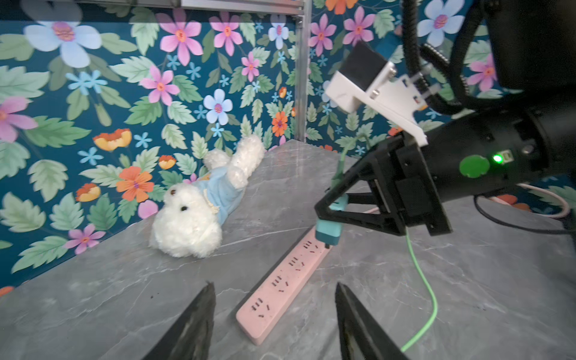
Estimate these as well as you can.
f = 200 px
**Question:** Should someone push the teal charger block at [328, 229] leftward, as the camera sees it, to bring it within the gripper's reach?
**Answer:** yes

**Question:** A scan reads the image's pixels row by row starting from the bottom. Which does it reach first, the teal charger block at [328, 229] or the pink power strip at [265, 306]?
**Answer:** the pink power strip

